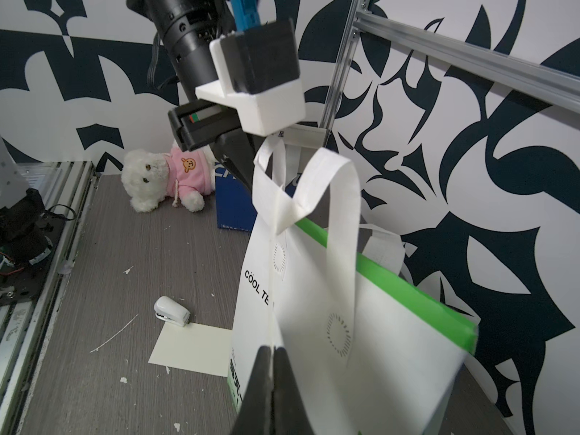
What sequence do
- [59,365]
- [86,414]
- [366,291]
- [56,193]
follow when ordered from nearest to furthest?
[366,291] < [86,414] < [59,365] < [56,193]

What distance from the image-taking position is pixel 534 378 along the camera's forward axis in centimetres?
39.9

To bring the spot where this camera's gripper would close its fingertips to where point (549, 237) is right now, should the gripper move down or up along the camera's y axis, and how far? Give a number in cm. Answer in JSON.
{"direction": "up", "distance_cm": 2.4}

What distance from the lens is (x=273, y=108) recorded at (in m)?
0.129

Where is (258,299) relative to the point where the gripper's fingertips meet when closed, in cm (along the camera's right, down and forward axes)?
(-2.2, 0.9, 9.6)

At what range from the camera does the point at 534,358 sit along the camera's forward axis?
399 millimetres

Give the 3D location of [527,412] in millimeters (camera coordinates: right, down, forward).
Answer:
(382, 293, 408)

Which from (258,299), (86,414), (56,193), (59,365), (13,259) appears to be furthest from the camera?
(56,193)

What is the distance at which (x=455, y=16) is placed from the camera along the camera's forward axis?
1.518 ft

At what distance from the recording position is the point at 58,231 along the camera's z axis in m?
0.492

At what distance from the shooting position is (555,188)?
0.368 m

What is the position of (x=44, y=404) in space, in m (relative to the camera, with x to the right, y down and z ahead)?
(-0.338, 0.241, 0.317)

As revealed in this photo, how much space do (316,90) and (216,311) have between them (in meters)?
0.656

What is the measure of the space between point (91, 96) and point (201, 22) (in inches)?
22.89

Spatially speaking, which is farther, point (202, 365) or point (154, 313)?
point (154, 313)

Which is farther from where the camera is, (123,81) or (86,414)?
(123,81)

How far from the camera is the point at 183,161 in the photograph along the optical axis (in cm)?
59.6

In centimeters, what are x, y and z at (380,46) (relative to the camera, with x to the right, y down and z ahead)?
(22.3, -39.4, 61.6)

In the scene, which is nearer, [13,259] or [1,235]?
[1,235]

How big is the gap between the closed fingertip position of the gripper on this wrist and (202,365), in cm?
36.5

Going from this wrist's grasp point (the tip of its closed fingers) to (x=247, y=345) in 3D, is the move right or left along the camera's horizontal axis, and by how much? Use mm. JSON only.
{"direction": "left", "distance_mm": 34}

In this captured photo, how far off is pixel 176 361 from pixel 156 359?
0.102 feet

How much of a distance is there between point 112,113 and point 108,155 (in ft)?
0.392

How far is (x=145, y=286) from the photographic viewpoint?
45.6cm

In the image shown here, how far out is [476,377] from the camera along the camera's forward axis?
1.544 ft

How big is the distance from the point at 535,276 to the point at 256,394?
0.507 metres

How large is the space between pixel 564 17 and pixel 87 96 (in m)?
0.890
